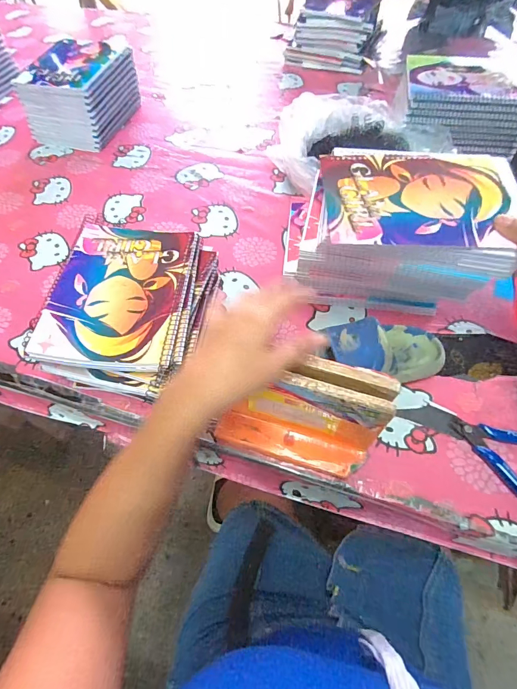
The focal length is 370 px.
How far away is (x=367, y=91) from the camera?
833 millimetres

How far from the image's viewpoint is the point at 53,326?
38.6 centimetres

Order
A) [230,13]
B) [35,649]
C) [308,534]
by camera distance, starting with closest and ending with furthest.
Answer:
[35,649], [308,534], [230,13]

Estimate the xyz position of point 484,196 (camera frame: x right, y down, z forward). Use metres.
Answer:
(0.245, -0.163, 0.413)

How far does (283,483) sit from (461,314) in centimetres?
32.4

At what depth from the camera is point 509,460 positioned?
41.6cm

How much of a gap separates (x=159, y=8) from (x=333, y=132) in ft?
4.564

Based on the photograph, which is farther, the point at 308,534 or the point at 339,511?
the point at 308,534

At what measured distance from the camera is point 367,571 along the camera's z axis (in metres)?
0.538

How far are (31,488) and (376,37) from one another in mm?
1662

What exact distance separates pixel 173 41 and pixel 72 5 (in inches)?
49.49

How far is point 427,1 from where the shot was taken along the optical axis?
104.9 centimetres

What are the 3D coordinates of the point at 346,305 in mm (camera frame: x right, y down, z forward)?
(120, -56, 518)

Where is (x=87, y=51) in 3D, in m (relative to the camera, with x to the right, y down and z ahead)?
(-0.350, -0.602, 0.713)

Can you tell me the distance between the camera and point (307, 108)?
0.581 m

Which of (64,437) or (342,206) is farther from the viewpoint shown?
(64,437)

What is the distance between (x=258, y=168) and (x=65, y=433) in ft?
3.442

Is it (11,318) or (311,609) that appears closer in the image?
(311,609)

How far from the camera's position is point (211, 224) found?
60.4cm

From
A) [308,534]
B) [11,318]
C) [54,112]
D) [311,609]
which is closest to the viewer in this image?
[311,609]

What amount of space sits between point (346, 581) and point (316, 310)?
0.364 meters

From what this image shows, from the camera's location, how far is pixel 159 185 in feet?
2.155

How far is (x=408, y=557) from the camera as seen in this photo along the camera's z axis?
0.563 meters
